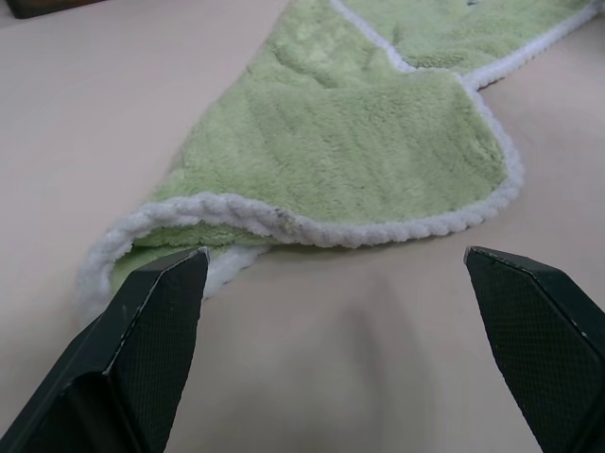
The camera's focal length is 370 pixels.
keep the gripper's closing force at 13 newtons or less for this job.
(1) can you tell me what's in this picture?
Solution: a fuzzy light green cloth with white trim lies partly folded on a pale surface, with two dark gripper fingers in the foreground.
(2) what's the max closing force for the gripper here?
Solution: 13 newtons
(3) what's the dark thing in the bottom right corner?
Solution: a gripper finger
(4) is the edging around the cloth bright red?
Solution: no, the edging around the cloth is white.
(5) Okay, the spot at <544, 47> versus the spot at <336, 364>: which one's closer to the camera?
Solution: spot at <336, 364>
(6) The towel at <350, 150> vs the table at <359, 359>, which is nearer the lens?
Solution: table
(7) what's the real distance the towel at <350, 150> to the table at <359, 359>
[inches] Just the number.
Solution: 3.8
